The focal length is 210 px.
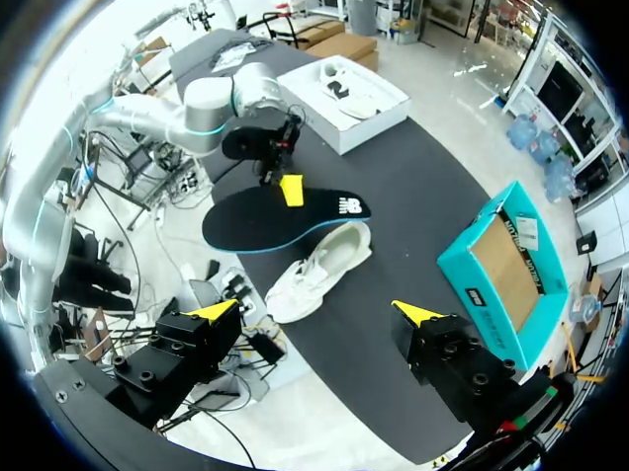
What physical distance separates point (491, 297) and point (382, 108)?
61.2cm

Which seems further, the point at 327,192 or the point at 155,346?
the point at 327,192

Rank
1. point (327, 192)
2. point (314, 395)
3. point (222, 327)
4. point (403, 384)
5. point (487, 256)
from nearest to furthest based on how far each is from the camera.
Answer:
point (222, 327), point (327, 192), point (403, 384), point (487, 256), point (314, 395)

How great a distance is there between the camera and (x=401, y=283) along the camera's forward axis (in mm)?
464

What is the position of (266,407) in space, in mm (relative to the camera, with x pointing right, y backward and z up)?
(-327, -1038, -1171)

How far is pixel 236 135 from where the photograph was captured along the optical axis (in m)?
0.261

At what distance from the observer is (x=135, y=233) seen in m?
1.547

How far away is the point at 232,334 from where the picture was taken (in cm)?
9.4

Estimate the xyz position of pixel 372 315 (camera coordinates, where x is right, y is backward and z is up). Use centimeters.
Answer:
(13.5, -45.5, -18.9)

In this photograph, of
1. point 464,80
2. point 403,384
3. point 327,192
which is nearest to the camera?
point 327,192

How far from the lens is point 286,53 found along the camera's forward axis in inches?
31.75

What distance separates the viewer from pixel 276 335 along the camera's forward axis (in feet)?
3.517

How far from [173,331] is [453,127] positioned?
2.184 metres

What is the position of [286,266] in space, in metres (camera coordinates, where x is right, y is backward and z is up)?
(-0.070, -0.511, -0.075)

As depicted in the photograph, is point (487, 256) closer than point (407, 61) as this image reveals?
Yes

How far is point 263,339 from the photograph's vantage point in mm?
1062

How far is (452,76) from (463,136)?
123.6 centimetres

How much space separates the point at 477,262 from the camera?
0.303 meters

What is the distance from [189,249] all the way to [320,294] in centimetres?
139.4

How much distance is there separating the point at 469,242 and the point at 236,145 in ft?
1.469

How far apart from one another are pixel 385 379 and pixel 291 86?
0.983 meters

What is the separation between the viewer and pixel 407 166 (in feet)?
1.772

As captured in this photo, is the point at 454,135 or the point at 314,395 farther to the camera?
the point at 454,135
